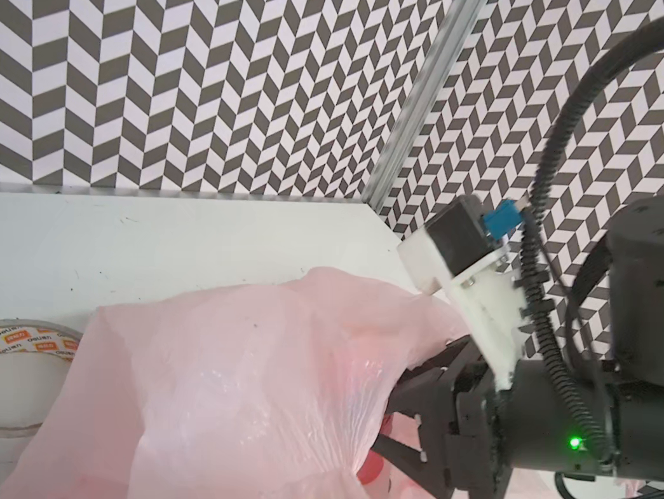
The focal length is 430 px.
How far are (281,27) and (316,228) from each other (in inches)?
8.84

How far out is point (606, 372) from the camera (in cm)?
17.8

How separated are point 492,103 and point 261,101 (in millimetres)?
344

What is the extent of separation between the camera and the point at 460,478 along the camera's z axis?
19.2 centimetres

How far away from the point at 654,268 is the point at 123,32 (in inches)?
18.62

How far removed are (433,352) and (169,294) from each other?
272 millimetres

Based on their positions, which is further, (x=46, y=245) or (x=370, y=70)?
(x=370, y=70)

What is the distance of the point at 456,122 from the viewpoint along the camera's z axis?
713 millimetres

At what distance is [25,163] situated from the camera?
0.474m

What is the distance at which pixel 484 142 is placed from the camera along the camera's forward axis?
0.683 meters

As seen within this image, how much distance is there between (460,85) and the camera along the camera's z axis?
2.309 ft

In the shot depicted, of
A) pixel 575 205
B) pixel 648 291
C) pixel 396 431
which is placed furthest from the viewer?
pixel 575 205

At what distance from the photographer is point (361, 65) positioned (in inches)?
25.41

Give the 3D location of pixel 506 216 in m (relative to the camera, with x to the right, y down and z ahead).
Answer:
(0.089, -0.015, 0.210)

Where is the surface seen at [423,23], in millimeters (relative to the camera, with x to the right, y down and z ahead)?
(141, -298, 667)

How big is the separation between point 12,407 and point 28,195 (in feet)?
0.680

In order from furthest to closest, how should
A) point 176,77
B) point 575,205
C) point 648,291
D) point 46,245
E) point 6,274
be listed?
point 575,205 → point 176,77 → point 46,245 → point 6,274 → point 648,291

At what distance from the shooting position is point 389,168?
78.9 centimetres

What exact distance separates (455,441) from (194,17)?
1.493ft

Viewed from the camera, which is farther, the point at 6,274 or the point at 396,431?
the point at 6,274

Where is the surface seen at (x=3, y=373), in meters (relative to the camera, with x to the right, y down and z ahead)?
(-0.219, 0.083, 0.316)

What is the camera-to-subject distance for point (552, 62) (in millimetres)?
607

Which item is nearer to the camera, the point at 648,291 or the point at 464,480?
the point at 648,291
